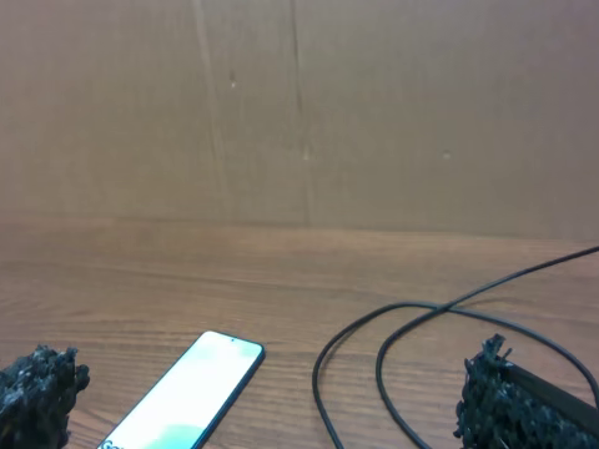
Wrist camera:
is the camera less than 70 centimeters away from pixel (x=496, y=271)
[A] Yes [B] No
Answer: A
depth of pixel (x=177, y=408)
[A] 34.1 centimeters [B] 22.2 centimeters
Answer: A
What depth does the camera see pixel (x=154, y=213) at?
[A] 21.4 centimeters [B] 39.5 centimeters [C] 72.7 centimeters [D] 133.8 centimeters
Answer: C
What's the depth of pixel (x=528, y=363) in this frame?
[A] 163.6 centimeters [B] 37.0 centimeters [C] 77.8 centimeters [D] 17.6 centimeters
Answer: B
